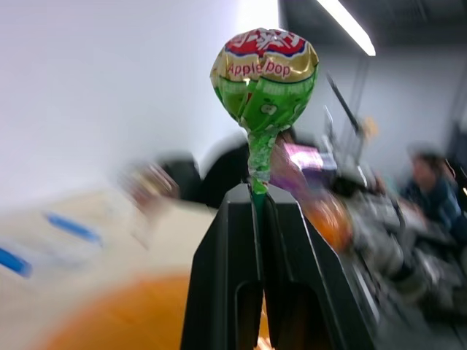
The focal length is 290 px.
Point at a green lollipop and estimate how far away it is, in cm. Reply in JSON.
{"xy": [264, 81], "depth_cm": 8.4}
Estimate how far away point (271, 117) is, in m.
0.09
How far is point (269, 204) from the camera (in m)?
0.08
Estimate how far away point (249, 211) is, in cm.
7.3
